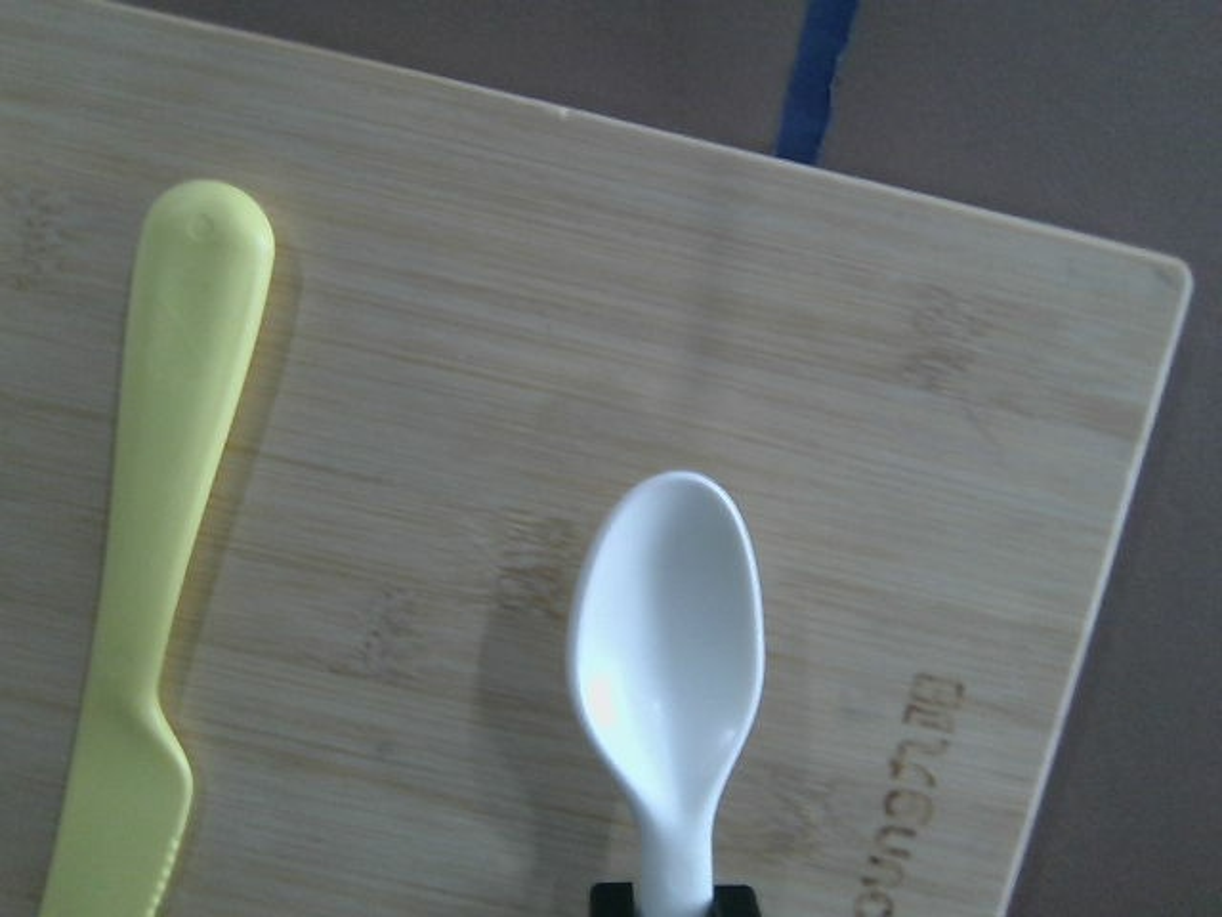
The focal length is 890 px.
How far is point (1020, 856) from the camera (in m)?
0.176
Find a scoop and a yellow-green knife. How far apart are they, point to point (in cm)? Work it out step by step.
Scoop: at (669, 633), depth ≈ 15.6 cm
Yellow-green knife: at (163, 535), depth ≈ 16.1 cm
Gap in the image plane ≈ 9.3 cm
Depth gap = 16.1 - 15.6 = 0.5 cm
Distance = √(gap in the image plane² + depth gap²) = √(9.3² + 0.5²) = 9.3 cm
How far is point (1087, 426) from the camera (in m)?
0.167
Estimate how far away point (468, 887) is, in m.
0.172
